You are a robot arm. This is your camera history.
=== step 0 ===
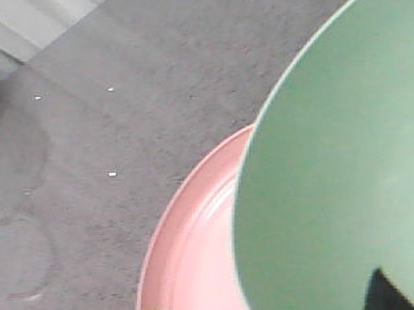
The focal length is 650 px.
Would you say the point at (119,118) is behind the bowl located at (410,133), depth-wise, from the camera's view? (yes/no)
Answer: yes
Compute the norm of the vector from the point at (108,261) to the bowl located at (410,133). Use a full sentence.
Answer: From the point at (108,261) to the bowl located at (410,133) it is 337mm.
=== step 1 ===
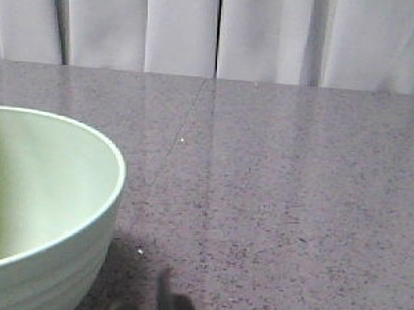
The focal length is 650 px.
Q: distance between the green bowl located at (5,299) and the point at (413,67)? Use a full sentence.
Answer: The segment joining the green bowl located at (5,299) and the point at (413,67) has a length of 616mm.
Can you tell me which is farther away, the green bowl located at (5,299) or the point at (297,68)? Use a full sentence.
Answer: Between the green bowl located at (5,299) and the point at (297,68), the one lying at greater depth is the point at (297,68).
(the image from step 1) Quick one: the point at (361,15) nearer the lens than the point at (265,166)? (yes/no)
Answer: no
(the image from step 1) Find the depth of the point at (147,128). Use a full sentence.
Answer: The point at (147,128) has a depth from the camera of 659mm.
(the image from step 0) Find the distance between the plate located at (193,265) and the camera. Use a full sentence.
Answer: The plate located at (193,265) is at a depth of 478mm.
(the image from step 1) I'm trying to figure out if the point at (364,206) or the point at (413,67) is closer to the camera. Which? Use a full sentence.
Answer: Depth-wise, of the point at (364,206) and the point at (413,67), the nearer is the point at (364,206).
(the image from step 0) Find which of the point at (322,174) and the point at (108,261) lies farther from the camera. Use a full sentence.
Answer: Of the point at (322,174) and the point at (108,261), the one farther from the camera is the point at (108,261).
